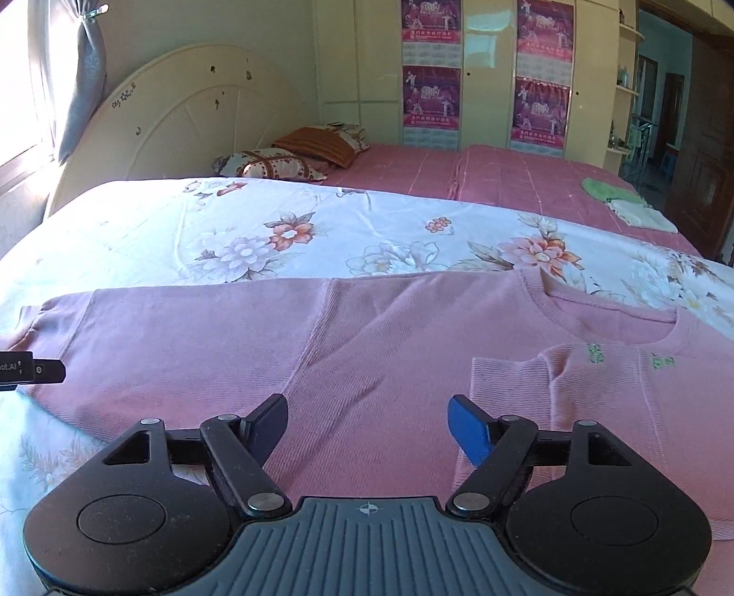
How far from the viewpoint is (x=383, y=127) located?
7.441 feet

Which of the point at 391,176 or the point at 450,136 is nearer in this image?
the point at 391,176

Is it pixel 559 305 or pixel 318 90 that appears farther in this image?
pixel 318 90

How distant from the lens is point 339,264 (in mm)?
342

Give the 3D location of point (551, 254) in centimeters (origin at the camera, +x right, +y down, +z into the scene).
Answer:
(20.3, -5.0, 34.8)

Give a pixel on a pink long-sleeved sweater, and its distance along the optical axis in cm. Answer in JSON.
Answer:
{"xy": [379, 349], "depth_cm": 24.7}

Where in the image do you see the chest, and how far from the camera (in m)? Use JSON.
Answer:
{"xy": [494, 327], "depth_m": 0.259}

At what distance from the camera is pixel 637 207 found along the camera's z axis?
1.072 m

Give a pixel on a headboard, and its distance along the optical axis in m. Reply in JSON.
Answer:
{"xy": [196, 120], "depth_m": 1.124}

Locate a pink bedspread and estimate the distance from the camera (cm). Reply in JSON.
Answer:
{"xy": [500, 180], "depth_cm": 123.5}

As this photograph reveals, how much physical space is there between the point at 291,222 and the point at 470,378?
0.955 ft

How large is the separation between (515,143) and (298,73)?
150.7 cm

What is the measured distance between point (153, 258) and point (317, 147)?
135.6 cm

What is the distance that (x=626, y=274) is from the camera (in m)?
0.315

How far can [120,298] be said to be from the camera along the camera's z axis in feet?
1.021

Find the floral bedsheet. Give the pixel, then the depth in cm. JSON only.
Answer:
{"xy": [285, 227], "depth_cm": 40.4}

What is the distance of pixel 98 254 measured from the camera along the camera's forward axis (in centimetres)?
37.9

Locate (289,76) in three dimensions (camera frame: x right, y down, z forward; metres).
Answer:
(-0.466, -1.346, 1.776)

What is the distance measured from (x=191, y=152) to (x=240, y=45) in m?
0.675

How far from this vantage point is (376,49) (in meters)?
1.929

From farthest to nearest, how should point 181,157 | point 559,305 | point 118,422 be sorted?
point 181,157, point 559,305, point 118,422

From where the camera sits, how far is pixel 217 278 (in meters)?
0.332
